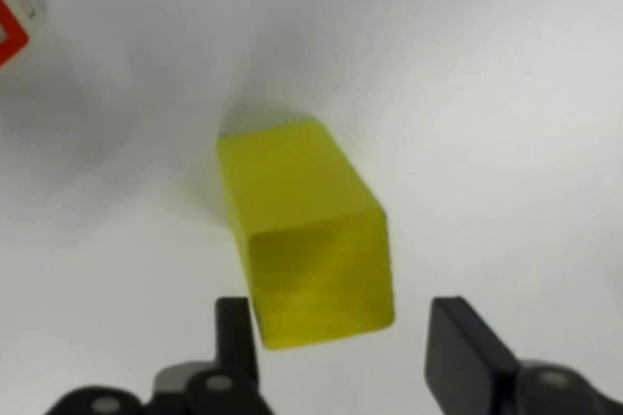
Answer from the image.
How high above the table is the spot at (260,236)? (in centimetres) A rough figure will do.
Around 6cm

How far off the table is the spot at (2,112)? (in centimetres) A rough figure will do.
Around 0cm

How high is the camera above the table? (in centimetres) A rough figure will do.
Around 18cm

